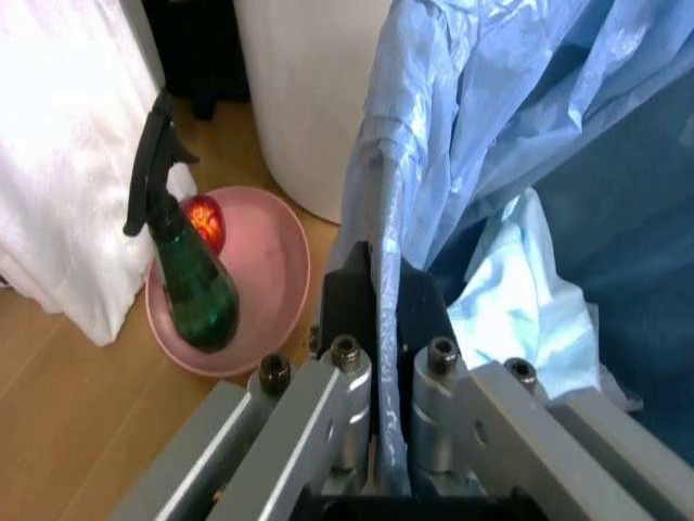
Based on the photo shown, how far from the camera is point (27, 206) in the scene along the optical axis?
34.5 cm

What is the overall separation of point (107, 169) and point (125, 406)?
0.221 meters

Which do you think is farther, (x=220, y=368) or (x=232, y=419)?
(x=220, y=368)

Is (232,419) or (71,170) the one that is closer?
(232,419)

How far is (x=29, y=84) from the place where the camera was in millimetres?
323

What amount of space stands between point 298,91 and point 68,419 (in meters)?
0.419

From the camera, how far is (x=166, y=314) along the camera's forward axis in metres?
0.477

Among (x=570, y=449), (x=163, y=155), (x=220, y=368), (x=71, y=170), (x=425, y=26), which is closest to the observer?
(x=570, y=449)

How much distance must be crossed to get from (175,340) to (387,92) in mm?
429

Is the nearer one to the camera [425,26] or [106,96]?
[425,26]

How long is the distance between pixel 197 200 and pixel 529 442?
473 millimetres

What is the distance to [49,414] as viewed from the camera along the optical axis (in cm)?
43.8

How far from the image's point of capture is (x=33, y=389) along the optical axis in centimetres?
45.0

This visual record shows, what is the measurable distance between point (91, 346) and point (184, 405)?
0.494ft

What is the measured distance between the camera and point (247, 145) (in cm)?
61.7

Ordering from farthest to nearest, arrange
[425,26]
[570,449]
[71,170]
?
1. [71,170]
2. [425,26]
3. [570,449]

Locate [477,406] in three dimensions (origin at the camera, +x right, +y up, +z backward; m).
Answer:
(0.029, -0.023, -0.077)

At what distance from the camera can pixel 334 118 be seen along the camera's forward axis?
1.455ft

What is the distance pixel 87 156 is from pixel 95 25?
0.106 m

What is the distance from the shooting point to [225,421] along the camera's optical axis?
7.7 cm

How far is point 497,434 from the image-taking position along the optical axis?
0.073m

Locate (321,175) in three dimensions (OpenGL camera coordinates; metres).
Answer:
(-0.034, 0.096, -0.514)

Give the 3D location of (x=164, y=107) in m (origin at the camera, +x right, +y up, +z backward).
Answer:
(-0.157, 0.101, -0.304)
